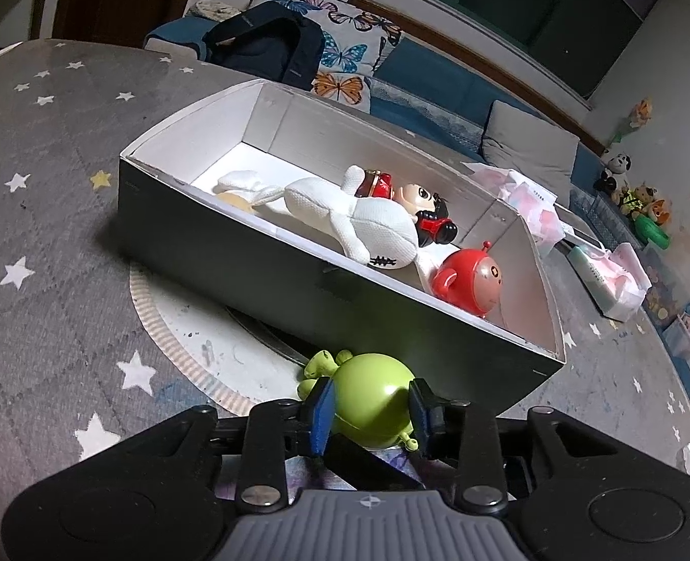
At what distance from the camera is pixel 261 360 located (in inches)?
8.11

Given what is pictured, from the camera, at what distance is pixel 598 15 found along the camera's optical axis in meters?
1.844

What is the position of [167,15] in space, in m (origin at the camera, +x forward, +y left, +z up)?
(1.506, 0.984, 1.432)

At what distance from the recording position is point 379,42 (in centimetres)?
139.2

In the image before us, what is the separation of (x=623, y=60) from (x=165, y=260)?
3.366 m

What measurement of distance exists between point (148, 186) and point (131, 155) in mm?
24

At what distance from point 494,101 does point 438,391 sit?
1954mm

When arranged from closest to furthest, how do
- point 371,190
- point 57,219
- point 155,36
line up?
point 57,219 < point 371,190 < point 155,36

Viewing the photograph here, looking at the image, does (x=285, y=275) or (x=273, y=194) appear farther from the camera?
(x=273, y=194)

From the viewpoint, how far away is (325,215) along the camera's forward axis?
246 millimetres

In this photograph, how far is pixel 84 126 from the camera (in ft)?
0.900

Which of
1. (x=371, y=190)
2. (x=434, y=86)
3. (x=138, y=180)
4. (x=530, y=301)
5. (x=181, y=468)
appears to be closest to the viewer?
(x=181, y=468)

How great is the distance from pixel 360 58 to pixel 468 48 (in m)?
1.014

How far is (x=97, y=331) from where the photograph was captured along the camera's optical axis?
0.171 m

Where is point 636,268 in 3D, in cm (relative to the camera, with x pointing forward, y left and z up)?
(44.2, -43.1, 2.3)

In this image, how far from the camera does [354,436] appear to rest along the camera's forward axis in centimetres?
15.6

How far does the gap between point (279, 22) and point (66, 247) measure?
1140 millimetres

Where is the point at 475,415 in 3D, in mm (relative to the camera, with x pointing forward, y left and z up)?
(94, -35, -36)

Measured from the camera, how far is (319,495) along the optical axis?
6.0cm

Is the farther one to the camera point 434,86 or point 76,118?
point 434,86

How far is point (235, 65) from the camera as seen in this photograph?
1.059 meters

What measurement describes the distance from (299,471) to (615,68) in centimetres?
338.4
